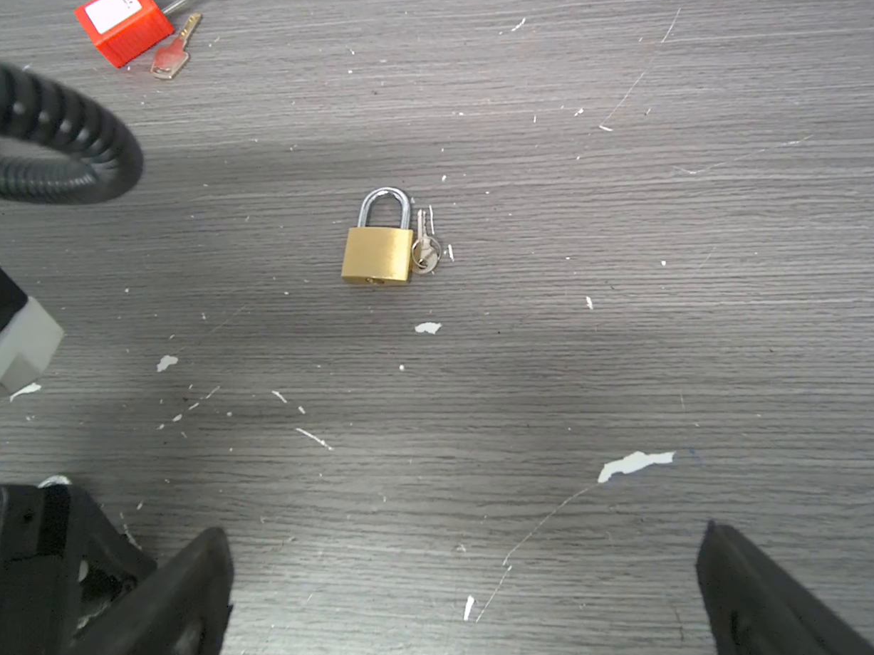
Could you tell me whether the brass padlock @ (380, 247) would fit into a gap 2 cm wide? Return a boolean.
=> false
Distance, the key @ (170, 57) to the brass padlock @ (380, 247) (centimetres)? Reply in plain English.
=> The Euclidean distance from the key @ (170, 57) to the brass padlock @ (380, 247) measures 20.5 cm.
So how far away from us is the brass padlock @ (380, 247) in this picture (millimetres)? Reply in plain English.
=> The camera is separated from the brass padlock @ (380, 247) by 249 mm.
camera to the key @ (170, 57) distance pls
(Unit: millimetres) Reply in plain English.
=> From the lens, the key @ (170, 57) is about 317 mm away.
